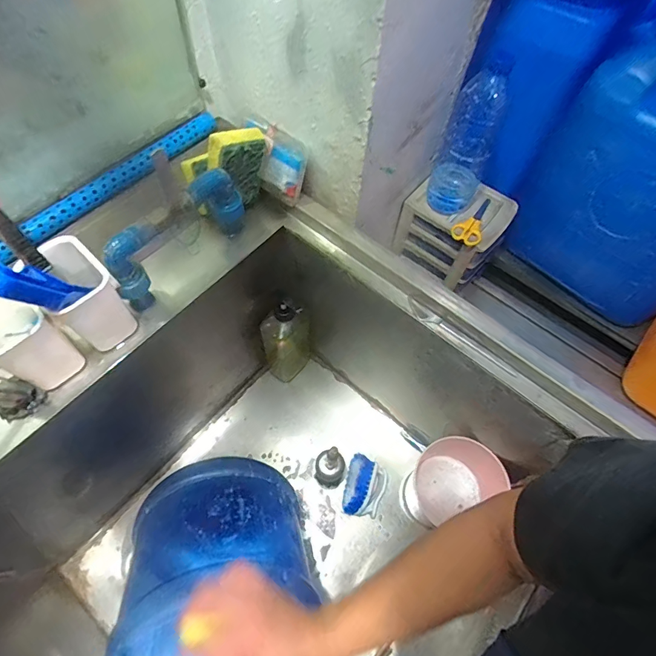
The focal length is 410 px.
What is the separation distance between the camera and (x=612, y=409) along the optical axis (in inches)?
19.02

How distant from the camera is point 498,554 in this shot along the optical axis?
1.237 ft

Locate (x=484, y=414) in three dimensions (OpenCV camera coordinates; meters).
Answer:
(0.236, 0.131, 0.627)

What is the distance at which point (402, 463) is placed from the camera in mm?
858

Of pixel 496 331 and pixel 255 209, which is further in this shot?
pixel 255 209

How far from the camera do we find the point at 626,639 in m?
0.202

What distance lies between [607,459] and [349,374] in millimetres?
668

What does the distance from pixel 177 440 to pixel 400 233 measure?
62.6cm

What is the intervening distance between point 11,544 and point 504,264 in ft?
3.722

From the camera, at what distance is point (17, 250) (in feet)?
1.419

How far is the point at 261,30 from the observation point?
1.617 feet

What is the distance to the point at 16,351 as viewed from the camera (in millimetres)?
418

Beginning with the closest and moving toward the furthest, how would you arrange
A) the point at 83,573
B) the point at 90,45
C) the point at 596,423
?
the point at 90,45 → the point at 596,423 → the point at 83,573

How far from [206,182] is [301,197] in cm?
15.9

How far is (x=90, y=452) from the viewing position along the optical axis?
0.819 metres

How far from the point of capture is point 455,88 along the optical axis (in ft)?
2.039

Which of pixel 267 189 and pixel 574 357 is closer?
pixel 267 189

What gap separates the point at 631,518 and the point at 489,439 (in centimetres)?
45.4

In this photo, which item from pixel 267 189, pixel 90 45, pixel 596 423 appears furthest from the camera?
pixel 267 189

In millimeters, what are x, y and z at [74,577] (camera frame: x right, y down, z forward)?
(-459, 452, 751)

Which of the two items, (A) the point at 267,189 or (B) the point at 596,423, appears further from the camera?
(A) the point at 267,189

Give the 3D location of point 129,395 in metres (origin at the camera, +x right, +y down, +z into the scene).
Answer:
(-0.401, 0.136, 0.839)

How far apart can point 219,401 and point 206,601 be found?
516 millimetres
